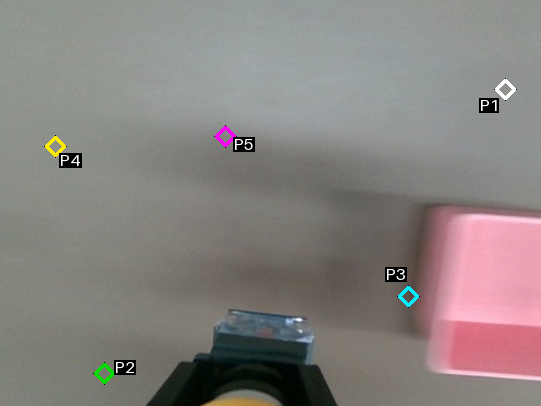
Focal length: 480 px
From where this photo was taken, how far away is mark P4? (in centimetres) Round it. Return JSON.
{"result_cm": 36}

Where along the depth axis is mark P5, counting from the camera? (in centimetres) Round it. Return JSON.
{"result_cm": 35}

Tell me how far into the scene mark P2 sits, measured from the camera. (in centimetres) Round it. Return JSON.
{"result_cm": 39}

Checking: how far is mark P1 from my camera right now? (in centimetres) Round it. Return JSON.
{"result_cm": 34}

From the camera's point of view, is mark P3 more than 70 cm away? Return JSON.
{"result": false}

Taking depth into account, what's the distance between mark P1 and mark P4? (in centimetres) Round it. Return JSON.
{"result_cm": 33}

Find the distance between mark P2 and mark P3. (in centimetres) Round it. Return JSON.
{"result_cm": 25}

